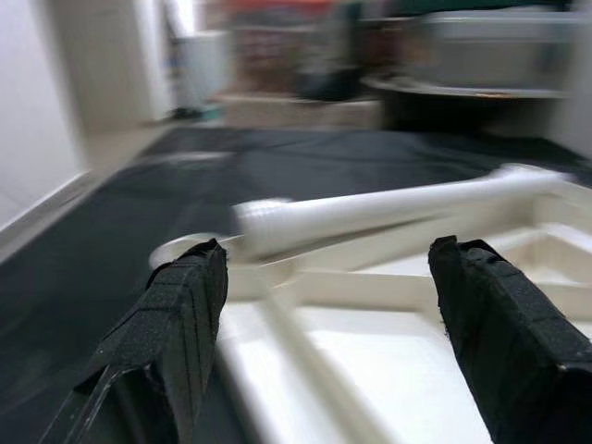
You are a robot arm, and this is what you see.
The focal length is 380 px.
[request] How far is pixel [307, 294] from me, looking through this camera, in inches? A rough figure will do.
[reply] 11
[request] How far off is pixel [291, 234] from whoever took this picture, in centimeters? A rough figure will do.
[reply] 29
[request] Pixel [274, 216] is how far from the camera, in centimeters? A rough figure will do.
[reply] 28
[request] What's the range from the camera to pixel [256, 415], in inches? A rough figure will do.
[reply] 7
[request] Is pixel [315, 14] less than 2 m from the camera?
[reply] Yes.
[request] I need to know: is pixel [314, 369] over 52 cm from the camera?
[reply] No.
